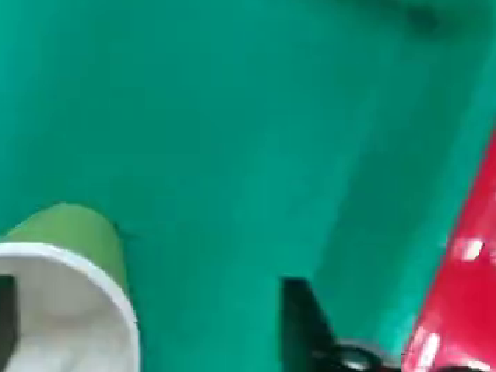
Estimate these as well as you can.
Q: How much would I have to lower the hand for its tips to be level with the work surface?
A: approximately 0.100 m
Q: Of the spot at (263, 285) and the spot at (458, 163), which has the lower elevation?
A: the spot at (263, 285)
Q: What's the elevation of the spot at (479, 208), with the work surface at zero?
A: approximately 0.022 m
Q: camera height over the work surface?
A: approximately 0.251 m
